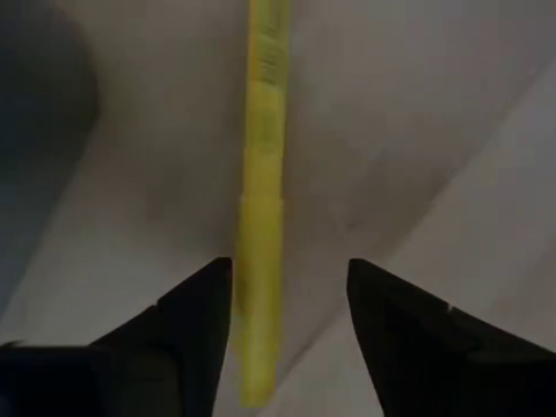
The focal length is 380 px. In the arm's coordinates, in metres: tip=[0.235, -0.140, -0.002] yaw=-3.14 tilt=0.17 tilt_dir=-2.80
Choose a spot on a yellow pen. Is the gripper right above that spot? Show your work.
Yellow pen: pixel (258, 277)
Where the gripper would land: (290, 269)
Gap right in the image ≈ -0.011 m
Gap up in the image ≈ 0.000 m
Image right, in the arm's axes = (cos(yaw), sin(yaw)) = (cos(-3.14), sin(-3.14)) = (-1.000, -0.002)
Image up, in the arm's axes = (-sin(yaw), cos(yaw)) = (0.002, -1.000)
Move = gap right · image right + gap up · image up = -0.011 · (-1.000, -0.002) + 0.000 · (0.002, -1.000) = (0.011, 0.000) m
New position = tip + move = (0.235, -0.140) + (0.011, 0.000) = (0.246, -0.140) m
Distance to move = √(0.011² + 0.000²) = 0.011 m
Lined up (within 0.02 m)? 0.011 < 0.02, so yes
